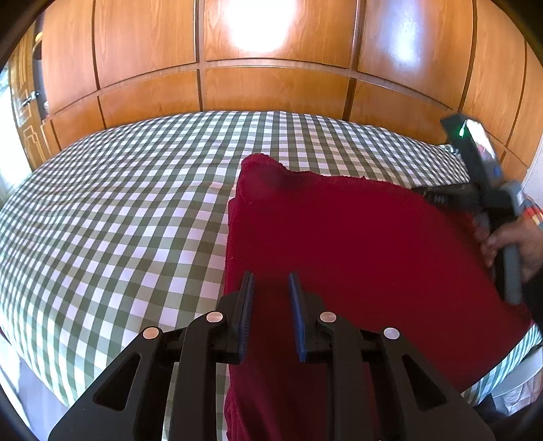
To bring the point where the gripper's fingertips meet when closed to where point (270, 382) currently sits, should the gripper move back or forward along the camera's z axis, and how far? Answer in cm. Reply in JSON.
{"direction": "back", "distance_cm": 3.5}

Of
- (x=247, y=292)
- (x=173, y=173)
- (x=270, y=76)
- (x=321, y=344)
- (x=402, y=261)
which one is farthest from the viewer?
(x=270, y=76)

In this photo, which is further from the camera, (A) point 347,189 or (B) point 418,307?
(A) point 347,189

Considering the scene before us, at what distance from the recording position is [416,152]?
0.371 meters

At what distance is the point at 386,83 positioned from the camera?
38.0 centimetres

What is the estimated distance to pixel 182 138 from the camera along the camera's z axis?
338mm

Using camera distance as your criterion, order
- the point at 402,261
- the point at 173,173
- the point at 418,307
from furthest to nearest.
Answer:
1. the point at 173,173
2. the point at 402,261
3. the point at 418,307

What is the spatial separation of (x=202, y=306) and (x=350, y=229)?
0.449 ft

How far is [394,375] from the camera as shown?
4.4cm

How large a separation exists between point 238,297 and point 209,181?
18.9cm

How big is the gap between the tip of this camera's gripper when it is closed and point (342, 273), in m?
0.058

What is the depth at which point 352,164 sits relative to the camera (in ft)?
0.976

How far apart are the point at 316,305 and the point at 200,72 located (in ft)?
1.897

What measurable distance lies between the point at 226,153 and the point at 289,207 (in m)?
0.171

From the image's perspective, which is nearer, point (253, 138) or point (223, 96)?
point (253, 138)

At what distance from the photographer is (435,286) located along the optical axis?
139 mm

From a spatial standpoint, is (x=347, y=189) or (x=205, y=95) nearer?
(x=347, y=189)

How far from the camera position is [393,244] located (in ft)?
0.548

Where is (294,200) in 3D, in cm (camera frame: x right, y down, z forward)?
(2.3, -2.6, 18.8)

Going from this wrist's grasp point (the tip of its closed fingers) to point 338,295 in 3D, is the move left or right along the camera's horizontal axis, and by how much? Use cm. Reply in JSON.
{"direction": "right", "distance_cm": 4.9}

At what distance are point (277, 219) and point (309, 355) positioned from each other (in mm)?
123

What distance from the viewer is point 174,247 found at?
0.578ft

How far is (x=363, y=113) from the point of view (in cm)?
45.9

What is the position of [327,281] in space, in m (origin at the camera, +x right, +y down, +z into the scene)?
(0.042, 0.038, 0.144)

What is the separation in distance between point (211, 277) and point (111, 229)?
14.4 cm

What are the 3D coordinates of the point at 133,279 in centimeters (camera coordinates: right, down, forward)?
(-11.9, 4.4, 14.9)

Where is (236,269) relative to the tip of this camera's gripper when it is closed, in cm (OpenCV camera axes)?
(-2.3, -0.7, 1.2)
